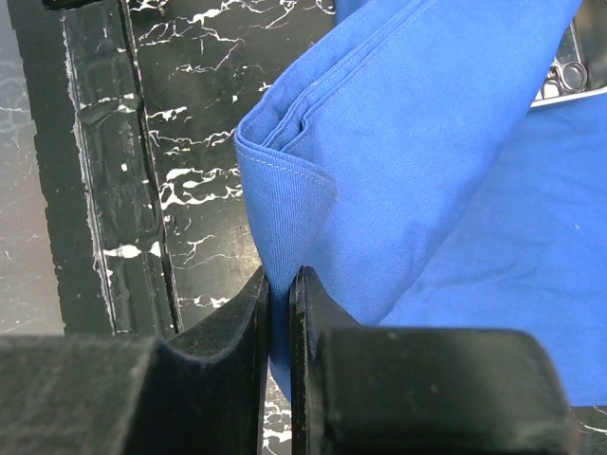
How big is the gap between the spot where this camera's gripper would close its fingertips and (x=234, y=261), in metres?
0.235

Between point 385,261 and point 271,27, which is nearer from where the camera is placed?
point 385,261

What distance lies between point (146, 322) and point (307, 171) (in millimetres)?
332

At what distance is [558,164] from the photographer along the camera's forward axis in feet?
1.141

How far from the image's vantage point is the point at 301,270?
0.432 feet

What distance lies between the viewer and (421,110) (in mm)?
200

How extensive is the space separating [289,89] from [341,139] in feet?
0.105

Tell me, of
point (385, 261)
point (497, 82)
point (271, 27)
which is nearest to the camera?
point (385, 261)

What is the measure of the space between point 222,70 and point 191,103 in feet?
0.155

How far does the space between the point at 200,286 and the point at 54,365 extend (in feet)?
1.180

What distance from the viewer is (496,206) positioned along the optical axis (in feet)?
1.149

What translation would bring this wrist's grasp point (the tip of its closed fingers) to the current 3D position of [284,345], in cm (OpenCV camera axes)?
(0.1, 2.1, -2.7)

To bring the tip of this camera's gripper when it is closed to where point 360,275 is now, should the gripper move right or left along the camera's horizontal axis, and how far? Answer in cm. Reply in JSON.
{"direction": "right", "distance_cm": 3.5}

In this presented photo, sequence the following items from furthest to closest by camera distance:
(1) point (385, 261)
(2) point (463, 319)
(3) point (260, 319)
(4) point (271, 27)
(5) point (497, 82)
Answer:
(4) point (271, 27) > (2) point (463, 319) > (5) point (497, 82) > (1) point (385, 261) > (3) point (260, 319)

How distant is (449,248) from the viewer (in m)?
0.352

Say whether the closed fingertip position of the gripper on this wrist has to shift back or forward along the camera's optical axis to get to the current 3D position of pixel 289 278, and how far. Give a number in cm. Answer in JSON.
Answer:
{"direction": "back", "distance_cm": 2.5}

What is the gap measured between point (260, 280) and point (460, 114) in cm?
16.2

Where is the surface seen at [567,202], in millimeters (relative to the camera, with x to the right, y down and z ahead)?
(246, -27, 345)

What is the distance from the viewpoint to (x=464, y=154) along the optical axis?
215mm

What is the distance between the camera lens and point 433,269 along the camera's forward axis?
1.155ft

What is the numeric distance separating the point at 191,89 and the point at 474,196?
0.305m

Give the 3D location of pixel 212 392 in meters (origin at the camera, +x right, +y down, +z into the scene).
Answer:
(-0.013, 0.023, 0.052)

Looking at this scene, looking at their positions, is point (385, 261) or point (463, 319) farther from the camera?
point (463, 319)

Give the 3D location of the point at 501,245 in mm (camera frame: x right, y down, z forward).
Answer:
(185, 14, 348)

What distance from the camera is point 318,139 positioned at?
0.160 metres

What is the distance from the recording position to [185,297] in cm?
37.9
